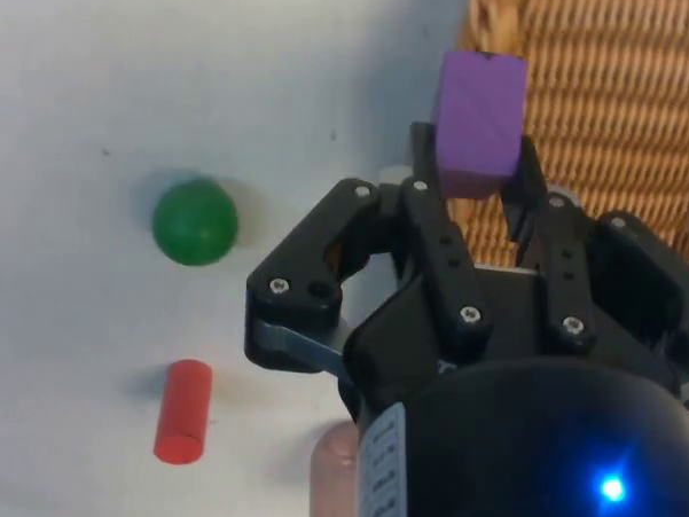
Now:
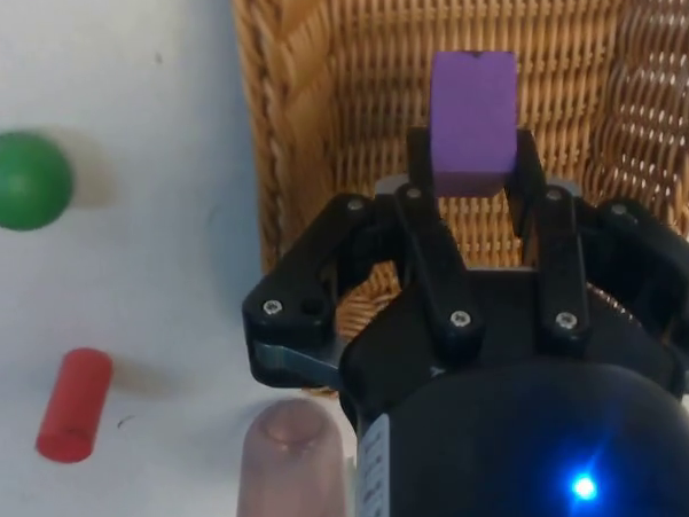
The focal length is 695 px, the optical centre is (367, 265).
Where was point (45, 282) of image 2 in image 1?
[174, 300]
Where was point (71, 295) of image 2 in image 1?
[193, 313]
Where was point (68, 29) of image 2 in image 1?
[264, 102]
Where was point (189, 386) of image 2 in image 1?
[269, 400]
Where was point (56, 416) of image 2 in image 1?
[172, 422]
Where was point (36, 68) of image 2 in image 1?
[227, 129]
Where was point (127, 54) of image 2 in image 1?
[307, 128]
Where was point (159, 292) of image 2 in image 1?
hidden
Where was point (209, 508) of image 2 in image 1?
[252, 506]
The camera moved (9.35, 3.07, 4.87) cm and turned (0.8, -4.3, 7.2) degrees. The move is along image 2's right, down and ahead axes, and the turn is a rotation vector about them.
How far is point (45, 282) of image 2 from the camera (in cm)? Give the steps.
Same point in image 1: (174, 300)
Lens distortion: small
With the camera's turn undone = (174, 300) rotated by (-0.8, 4.3, -7.2) degrees = (235, 329)
Disparity in x = 235 − 45 = 190 px
Pixels from centre = 235 − 367 = -132 px
Depth = (focal length × move right − pixels from centre × move ahead) / disparity = (695 × 9.35 − (-132) × 4.87) / 190 = (6498.25 − (-642.84)) / 190 = 7141.09 / 190 = 37.6 cm
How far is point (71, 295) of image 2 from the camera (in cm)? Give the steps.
Same point in image 1: (193, 313)
Lens distortion: small
With the camera's turn undone = (193, 313) rotated by (-0.8, 4.3, -7.2) degrees = (255, 340)
Disparity in x = 255 − 71 = 184 px
Pixels from centre = 255 − 367 = -112 px
Depth = (focal length × move right − pixels from centre × move ahead) / disparity = (695 × 9.35 − (-112) × 4.87) / 184 = (6498.25 − (-545.44)) / 184 = 7043.69 / 184 = 38.3 cm
